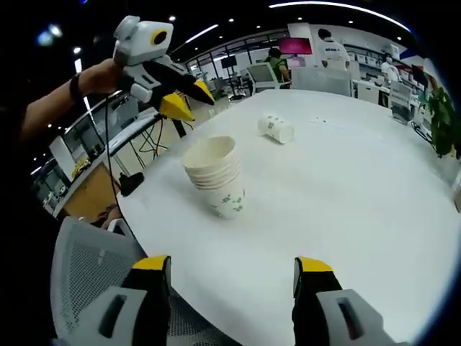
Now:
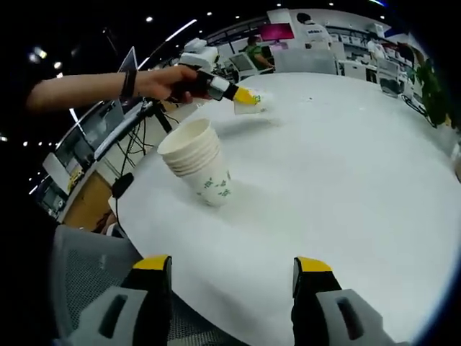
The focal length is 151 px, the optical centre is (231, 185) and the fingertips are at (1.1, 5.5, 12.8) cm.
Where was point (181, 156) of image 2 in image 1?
[206, 172]
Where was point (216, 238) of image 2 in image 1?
[224, 248]
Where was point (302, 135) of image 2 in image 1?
[314, 157]
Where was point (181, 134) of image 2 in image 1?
[205, 150]
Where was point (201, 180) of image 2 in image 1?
[220, 196]
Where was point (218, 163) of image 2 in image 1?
[238, 182]
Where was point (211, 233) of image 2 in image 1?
[220, 244]
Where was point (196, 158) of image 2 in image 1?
[219, 176]
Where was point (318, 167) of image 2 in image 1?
[325, 190]
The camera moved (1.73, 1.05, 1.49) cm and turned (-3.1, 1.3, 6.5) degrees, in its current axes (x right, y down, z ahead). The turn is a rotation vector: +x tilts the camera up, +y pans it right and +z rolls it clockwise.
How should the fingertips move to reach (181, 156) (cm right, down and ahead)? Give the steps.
Same point in image 1: (206, 172)
Lens distortion: too large to triangulate
Depth by eye ≈ 15.3 cm
Right of the camera ≈ -5.4 cm
Down from the camera ≈ -3.1 cm
From the fingertips = (right, down, depth) - fingertips = (-5.4, -3.1, 15.3) - (1.1, 5.5, 12.8) = (-6.5, -8.6, 2.5) cm
Between the fingers? no
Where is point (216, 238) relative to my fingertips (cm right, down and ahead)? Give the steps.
Same point in image 1: (224, 248)
Lens distortion: too large to triangulate
Depth by eye ≈ 19.9 cm
Right of the camera ≈ -2.1 cm
Down from the camera ≈ 7.3 cm
From the fingertips = (right, down, depth) - fingertips = (-2.1, 7.3, 19.9) - (1.1, 5.5, 12.8) = (-3.2, 1.8, 7.1) cm
Between the fingers? no
